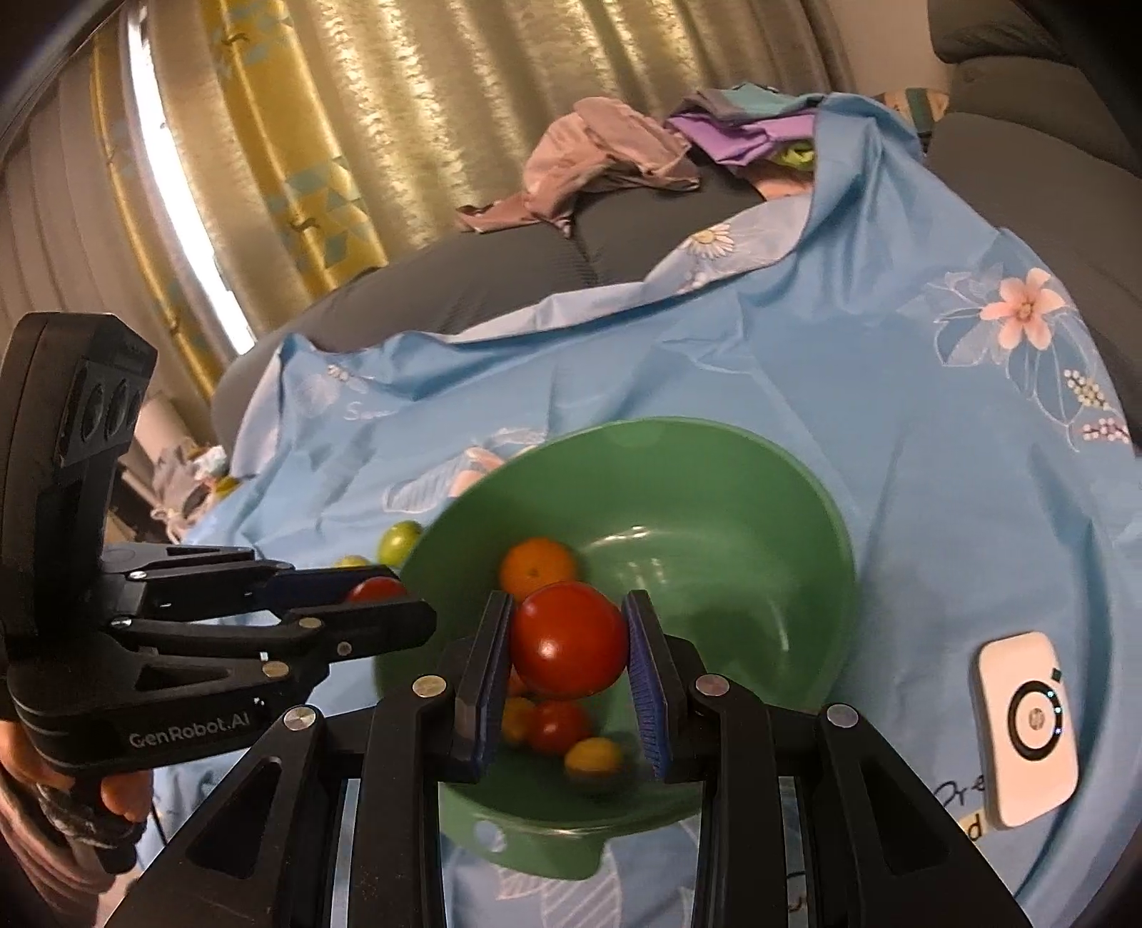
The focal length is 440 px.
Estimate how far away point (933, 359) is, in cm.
31.6
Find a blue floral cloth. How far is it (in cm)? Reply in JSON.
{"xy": [862, 323], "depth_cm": 40.1}
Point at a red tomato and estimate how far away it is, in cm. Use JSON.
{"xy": [569, 632], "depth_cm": 10.2}
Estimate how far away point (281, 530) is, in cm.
39.7
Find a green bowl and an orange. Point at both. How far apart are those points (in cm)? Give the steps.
Green bowl: at (696, 513), depth ≈ 24.0 cm
Orange: at (533, 565), depth ≈ 24.0 cm
Gap across the image ≈ 9.6 cm
Depth gap = 24.0 − 24.0 = 0.0 cm
Total distance = √(gap across the image² + depth gap²) = √(9.6² + 0.0²) = 9.6 cm
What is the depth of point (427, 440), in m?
0.486
